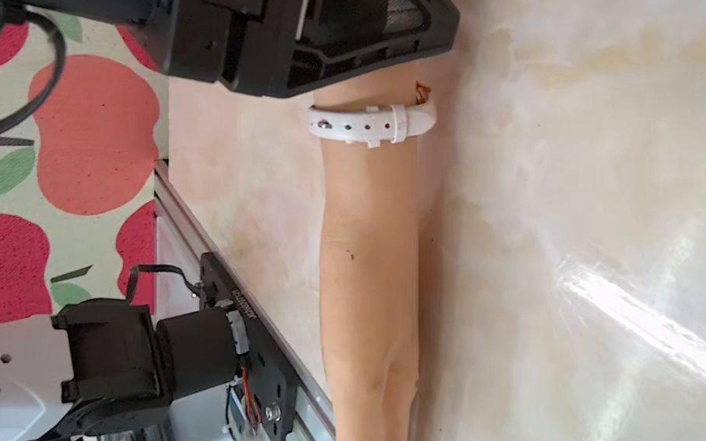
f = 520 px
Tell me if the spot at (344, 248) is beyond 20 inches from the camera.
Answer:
no
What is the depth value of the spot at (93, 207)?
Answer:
about 27.0 inches
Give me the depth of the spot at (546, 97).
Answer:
about 7.3 inches
